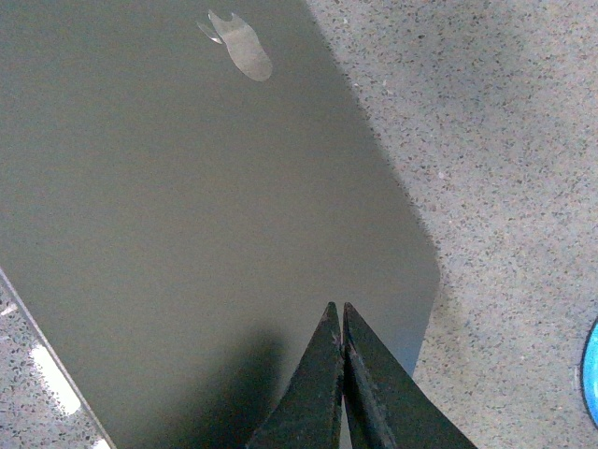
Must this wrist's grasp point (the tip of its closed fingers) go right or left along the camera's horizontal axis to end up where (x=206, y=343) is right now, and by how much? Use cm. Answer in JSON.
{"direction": "left", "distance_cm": 3.0}

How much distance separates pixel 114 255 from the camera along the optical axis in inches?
3.14

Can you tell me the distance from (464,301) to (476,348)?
35mm

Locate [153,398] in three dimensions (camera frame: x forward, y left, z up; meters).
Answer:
(0.077, 0.031, -0.035)

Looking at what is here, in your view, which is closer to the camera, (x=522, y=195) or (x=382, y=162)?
(x=382, y=162)

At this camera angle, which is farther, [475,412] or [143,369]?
[475,412]

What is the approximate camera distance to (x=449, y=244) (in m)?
0.26

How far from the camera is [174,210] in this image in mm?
92

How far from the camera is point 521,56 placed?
26.5 cm

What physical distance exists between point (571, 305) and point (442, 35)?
0.716 feet

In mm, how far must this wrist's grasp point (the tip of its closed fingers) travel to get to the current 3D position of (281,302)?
15

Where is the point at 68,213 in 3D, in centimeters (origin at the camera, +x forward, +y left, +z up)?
(7.6, 4.8, 0.3)

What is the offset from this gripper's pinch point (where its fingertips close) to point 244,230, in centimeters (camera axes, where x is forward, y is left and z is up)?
(0.6, 2.4, 2.2)

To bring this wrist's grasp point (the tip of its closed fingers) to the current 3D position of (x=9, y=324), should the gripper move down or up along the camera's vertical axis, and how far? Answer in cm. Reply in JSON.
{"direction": "down", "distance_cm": 3.3}

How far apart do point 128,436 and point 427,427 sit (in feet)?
0.19

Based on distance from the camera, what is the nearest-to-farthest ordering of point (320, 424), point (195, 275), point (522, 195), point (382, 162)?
point (320, 424)
point (195, 275)
point (382, 162)
point (522, 195)

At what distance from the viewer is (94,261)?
0.252ft

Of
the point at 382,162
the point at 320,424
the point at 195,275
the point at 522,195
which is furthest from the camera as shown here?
the point at 522,195

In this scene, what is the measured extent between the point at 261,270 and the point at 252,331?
1.7cm

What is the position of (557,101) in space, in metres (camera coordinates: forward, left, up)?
(0.270, -0.189, 0.093)

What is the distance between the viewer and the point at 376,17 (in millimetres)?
248

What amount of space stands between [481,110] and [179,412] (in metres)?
0.27

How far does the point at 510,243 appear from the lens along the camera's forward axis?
0.27 meters

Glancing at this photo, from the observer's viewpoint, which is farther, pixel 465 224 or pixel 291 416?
pixel 465 224

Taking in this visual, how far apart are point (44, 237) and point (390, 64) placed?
23.8 cm

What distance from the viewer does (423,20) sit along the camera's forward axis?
25.3cm

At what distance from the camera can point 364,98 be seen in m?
0.25
